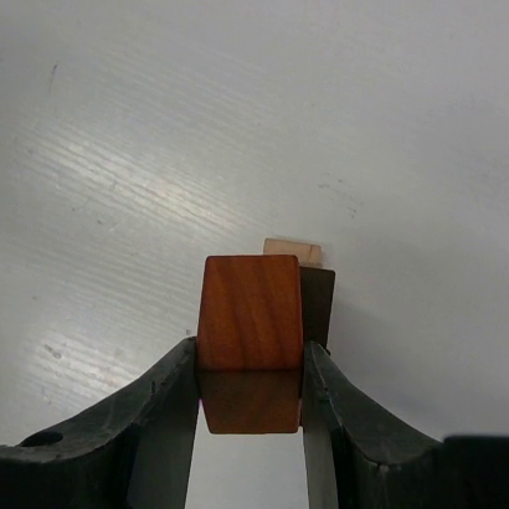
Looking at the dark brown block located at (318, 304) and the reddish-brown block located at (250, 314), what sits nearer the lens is the reddish-brown block.
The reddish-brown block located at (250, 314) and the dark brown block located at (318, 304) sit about 0.05 m from each other.
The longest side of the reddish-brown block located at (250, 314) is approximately 0.06 m.
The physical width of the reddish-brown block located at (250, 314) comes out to 0.03 m.
